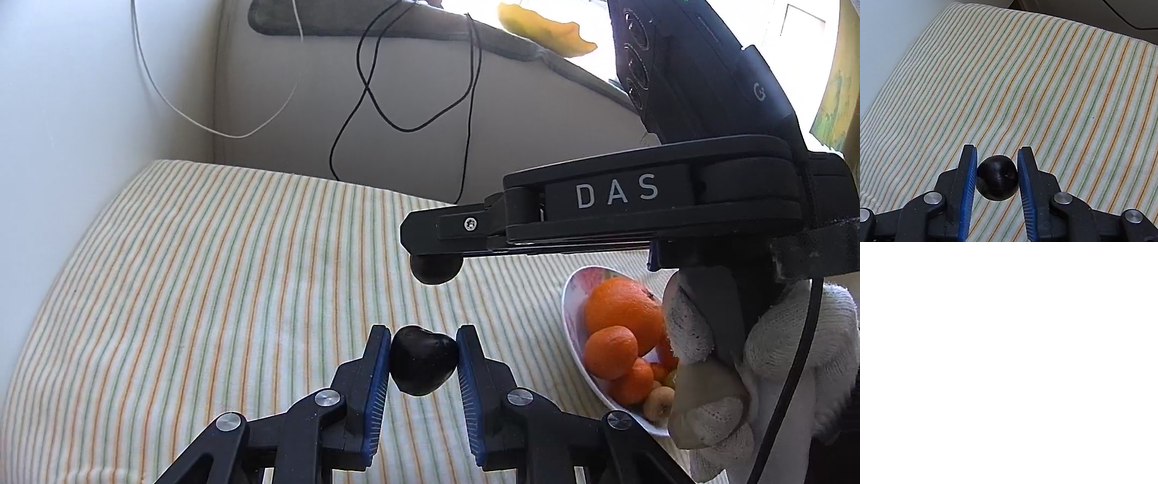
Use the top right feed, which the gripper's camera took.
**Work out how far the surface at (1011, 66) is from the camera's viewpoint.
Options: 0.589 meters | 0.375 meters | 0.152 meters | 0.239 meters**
0.239 meters

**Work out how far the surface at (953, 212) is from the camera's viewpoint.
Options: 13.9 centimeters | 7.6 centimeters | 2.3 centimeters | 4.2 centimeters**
7.6 centimeters

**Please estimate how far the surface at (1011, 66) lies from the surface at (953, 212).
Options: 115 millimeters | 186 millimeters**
186 millimeters

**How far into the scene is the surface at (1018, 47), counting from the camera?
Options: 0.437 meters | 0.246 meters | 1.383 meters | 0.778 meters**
0.246 meters

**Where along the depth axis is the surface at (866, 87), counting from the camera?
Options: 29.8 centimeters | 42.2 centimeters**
29.8 centimeters

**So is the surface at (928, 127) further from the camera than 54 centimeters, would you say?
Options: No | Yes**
No

